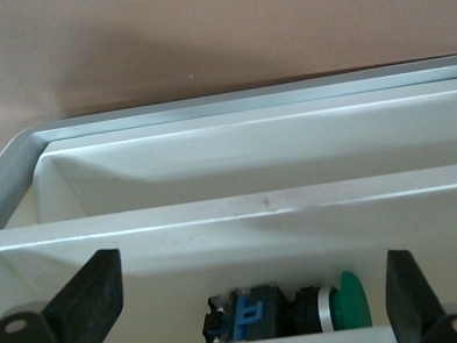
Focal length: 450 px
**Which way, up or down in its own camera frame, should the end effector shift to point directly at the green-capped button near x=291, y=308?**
Down

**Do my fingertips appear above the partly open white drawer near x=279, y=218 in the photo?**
No

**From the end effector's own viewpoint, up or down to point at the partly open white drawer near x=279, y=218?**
Up

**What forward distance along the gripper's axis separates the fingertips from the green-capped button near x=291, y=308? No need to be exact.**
48 mm

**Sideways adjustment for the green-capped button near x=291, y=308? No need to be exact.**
14 mm right

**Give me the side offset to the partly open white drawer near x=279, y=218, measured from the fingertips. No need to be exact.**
9 mm right

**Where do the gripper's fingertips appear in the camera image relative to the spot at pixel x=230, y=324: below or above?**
Above

